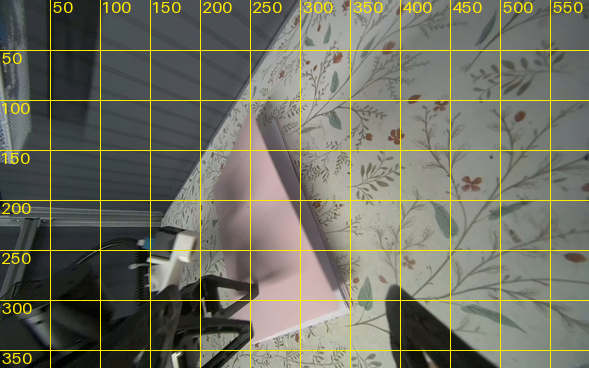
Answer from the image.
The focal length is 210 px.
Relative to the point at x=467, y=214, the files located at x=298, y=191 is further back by 145mm.
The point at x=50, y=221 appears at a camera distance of 700mm.
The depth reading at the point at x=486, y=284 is 164mm.
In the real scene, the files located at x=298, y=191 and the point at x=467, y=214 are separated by 199mm, point to point.
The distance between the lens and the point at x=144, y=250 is 271mm.
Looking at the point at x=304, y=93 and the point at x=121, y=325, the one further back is the point at x=304, y=93.
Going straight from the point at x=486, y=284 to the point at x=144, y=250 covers 360mm.
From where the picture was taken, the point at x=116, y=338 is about 63mm away.
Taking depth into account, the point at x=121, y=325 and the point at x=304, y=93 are 343mm apart.
